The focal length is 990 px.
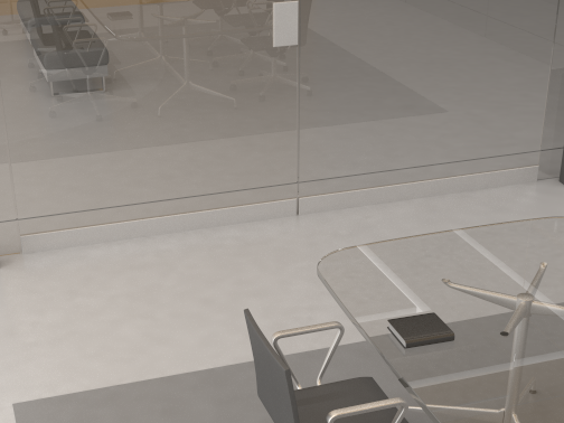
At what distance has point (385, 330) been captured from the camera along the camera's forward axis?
348cm

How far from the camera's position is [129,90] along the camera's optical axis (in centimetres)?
559

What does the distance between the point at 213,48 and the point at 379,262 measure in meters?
2.17

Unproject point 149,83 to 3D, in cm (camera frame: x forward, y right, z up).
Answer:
(562, -75, 72)

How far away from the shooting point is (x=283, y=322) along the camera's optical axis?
499 cm

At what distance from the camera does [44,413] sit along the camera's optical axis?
424 cm

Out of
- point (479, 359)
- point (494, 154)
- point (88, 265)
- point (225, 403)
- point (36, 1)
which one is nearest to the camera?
point (479, 359)

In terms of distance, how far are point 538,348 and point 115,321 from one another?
236 centimetres

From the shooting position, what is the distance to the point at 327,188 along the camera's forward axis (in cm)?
626

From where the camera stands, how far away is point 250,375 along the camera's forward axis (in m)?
4.53

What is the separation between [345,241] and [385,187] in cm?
66

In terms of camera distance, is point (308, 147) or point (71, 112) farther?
point (308, 147)

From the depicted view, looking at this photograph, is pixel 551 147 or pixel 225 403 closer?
pixel 225 403

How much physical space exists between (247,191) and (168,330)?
1416mm

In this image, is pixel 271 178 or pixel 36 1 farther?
pixel 271 178

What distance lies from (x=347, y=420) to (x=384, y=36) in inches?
122

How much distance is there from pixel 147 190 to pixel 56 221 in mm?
558

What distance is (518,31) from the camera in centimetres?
630

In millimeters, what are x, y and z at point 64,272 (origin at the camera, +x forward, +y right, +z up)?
(5508, -1221, -341)

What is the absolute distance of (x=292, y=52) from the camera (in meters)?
5.84

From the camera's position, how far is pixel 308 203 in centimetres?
624

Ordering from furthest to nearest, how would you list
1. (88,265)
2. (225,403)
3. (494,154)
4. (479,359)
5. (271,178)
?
(494,154), (271,178), (88,265), (225,403), (479,359)

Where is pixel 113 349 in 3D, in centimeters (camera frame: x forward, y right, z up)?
(474, -82, -67)
